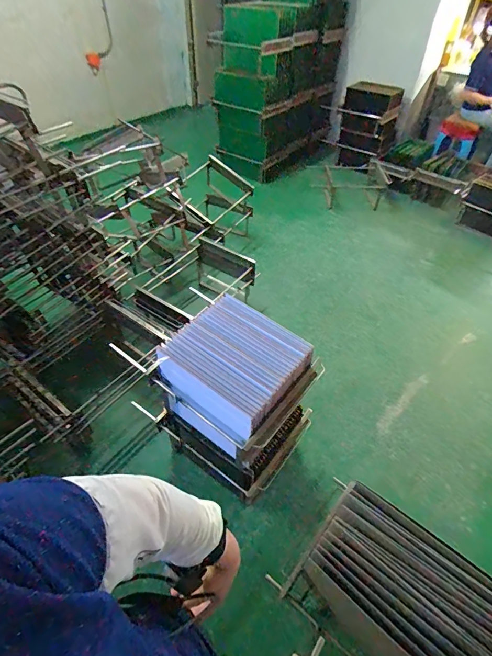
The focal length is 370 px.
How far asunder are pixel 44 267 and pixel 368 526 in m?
1.75

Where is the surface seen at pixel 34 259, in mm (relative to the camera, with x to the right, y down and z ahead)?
(-980, -316, 1699)

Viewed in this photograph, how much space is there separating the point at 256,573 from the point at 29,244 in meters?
1.66

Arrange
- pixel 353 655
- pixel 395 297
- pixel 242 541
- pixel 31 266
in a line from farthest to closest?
1. pixel 395 297
2. pixel 31 266
3. pixel 242 541
4. pixel 353 655

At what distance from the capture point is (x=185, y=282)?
2.47 meters

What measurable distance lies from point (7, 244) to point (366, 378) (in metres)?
1.83

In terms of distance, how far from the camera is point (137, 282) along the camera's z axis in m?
2.21

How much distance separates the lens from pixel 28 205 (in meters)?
1.57

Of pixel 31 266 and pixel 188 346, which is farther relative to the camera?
pixel 31 266

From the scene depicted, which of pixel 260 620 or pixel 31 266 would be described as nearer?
pixel 260 620

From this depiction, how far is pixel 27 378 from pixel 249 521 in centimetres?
115.6

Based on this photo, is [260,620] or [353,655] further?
[260,620]

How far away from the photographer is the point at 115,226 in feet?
6.88

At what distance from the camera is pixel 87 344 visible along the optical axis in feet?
6.67

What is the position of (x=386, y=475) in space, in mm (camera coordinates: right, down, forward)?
(614, 649, 1611)

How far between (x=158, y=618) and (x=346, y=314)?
2.11m

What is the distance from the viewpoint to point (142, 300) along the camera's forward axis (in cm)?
223.3

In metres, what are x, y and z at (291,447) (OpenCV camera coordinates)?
(0.181, 0.477, 1.470)

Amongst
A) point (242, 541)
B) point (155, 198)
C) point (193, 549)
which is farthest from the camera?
point (155, 198)

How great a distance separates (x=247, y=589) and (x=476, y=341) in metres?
1.89

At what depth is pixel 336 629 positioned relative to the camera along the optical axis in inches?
45.17

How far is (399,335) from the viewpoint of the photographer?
2.32 metres

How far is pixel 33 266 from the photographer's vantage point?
1.73 metres
